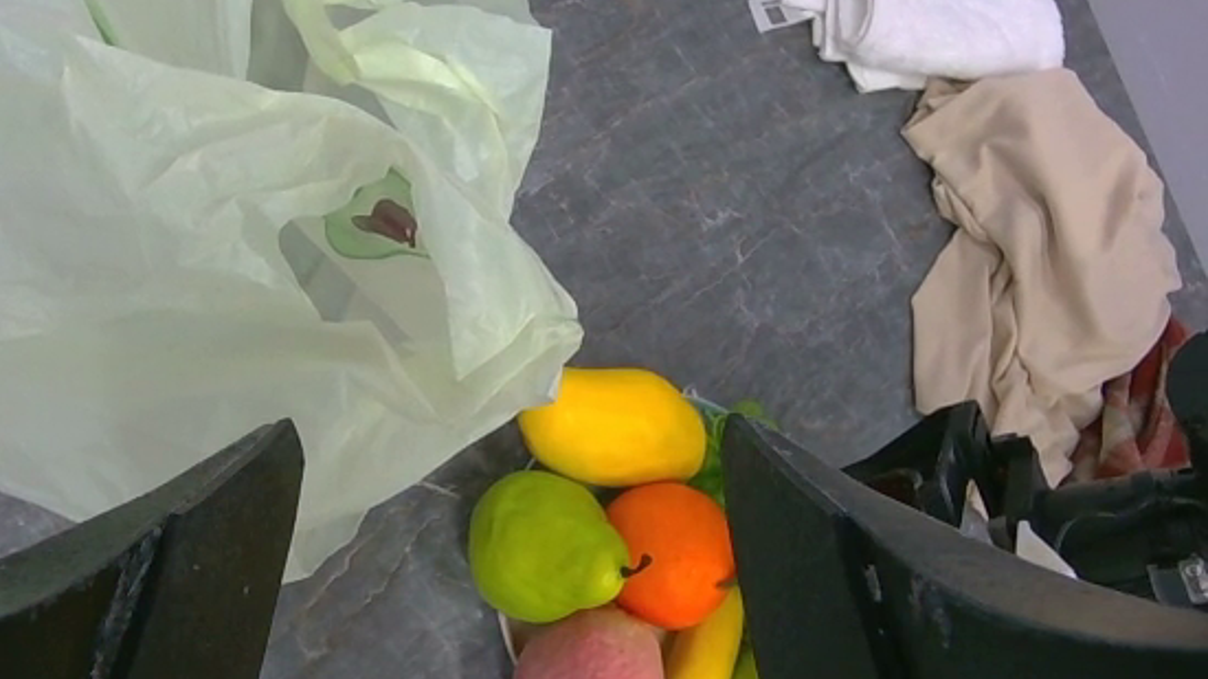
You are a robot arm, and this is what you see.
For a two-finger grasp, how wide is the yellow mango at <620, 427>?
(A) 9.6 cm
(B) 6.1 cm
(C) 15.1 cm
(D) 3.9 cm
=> B
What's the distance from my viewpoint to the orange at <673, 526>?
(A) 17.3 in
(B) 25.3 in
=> A
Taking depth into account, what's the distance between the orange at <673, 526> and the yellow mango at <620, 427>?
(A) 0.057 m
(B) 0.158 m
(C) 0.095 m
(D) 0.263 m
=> A
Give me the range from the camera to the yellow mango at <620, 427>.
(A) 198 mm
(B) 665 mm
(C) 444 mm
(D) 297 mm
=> C
